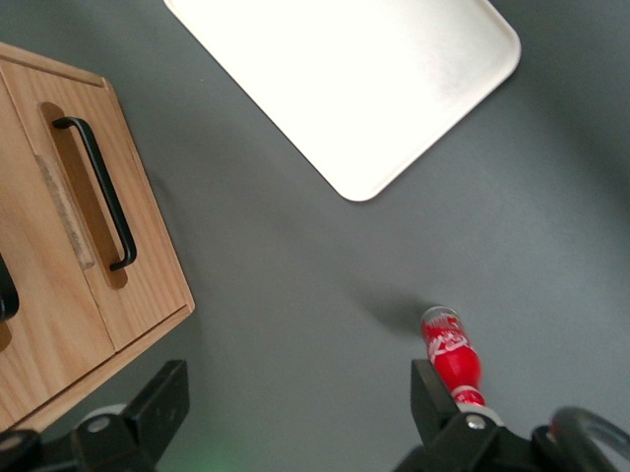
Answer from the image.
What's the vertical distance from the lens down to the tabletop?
0.494 meters

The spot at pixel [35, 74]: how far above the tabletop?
0.127 meters

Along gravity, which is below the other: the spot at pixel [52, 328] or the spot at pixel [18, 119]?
the spot at pixel [18, 119]

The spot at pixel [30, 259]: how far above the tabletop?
0.219 meters

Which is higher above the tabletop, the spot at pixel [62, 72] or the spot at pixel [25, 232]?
the spot at pixel [25, 232]

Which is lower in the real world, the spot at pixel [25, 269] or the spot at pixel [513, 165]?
the spot at pixel [513, 165]

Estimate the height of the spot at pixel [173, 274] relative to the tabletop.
0.026 meters

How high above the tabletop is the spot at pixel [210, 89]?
0.000 meters

